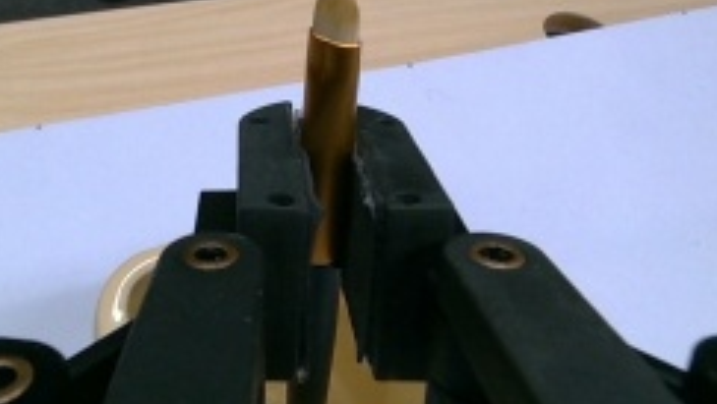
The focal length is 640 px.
far object the slim brush seen at (x=328, y=116) vs the spot at (x=668, y=322): the spot at (x=668, y=322)
far object the spot at (x=627, y=175) vs the spot at (x=146, y=219): the spot at (x=627, y=175)
far object the spot at (x=621, y=193) vs the spot at (x=290, y=334): the spot at (x=621, y=193)
the spot at (x=497, y=207) camera range: 31.1 centimetres
the spot at (x=588, y=140) depth value: 35.1 centimetres
